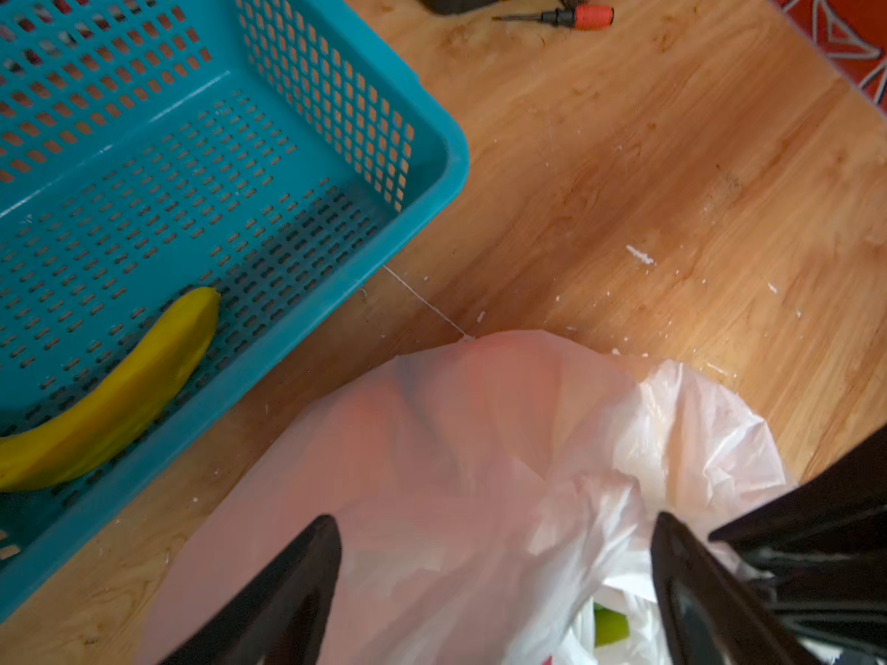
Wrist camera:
How should the gripper move laterally to line up with the teal basket @ column 183, row 144: to the right or to the left?
(A) left
(B) right
A
On screen, relative to the banana @ column 57, row 439, is the teal basket @ column 183, row 144 up or down?
(A) down
(B) up
B
Suppose the gripper slides to the right. Is it moving toward the banana @ column 57, row 439?
(A) Yes
(B) No
B
